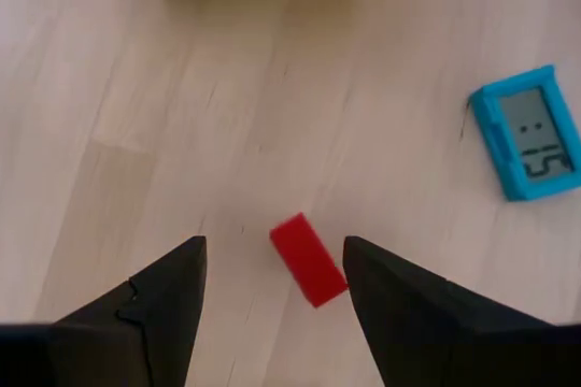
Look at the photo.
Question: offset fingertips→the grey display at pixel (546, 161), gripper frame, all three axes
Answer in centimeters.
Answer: About 13.7 centimeters right, 0.9 centimeters up and 7.0 centimeters forward.

